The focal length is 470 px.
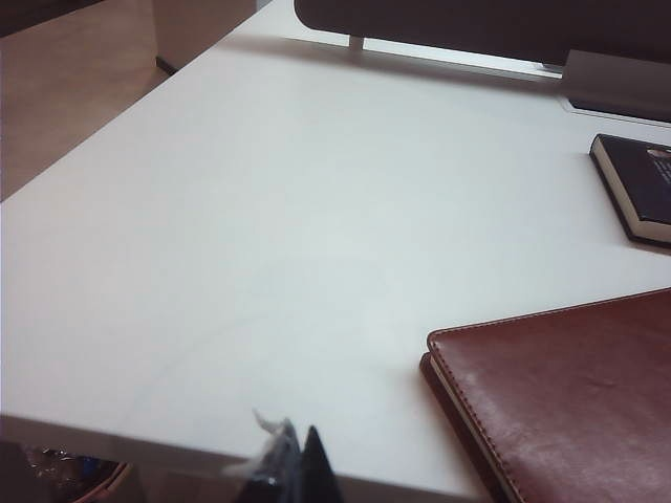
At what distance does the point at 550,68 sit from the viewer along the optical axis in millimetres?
768

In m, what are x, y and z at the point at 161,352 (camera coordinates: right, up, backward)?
(-0.098, -0.053, -0.256)

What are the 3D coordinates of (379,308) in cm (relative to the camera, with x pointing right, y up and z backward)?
(2.2, -3.5, -30.0)

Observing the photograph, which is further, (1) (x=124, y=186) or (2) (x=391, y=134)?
(2) (x=391, y=134)

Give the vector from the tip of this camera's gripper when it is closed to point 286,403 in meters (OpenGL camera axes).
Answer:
(-0.020, -0.038, -0.144)

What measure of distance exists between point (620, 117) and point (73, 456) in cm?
69.9

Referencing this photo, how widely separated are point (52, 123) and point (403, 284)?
2.212m

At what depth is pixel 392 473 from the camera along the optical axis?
0.216 meters

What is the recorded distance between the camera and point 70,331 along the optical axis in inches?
10.25

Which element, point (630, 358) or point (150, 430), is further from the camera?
point (630, 358)

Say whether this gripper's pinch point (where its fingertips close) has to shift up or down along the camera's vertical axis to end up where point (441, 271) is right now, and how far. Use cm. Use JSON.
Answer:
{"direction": "up", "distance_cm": 2.4}

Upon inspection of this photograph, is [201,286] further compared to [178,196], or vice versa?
[178,196]

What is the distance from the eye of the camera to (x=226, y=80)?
592 mm

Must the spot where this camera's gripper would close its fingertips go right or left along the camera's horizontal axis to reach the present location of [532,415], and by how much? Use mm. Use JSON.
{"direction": "right", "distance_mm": 97}

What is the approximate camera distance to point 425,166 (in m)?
0.465

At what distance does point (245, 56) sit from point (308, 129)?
248 millimetres

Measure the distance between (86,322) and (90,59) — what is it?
2.957 m

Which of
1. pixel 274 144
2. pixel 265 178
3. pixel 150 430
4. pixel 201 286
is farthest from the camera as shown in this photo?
pixel 274 144

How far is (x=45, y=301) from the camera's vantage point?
276 mm

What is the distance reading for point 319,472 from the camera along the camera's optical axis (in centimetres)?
8.2

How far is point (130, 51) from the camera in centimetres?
284.9

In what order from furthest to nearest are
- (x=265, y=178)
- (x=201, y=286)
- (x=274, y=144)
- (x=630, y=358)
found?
(x=274, y=144), (x=265, y=178), (x=201, y=286), (x=630, y=358)

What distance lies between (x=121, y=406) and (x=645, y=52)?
805mm

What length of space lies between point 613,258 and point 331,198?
0.227m

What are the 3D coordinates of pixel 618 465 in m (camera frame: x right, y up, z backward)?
(0.119, -0.092, -0.207)

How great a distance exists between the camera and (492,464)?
0.677 feet

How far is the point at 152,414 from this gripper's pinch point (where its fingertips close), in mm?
160
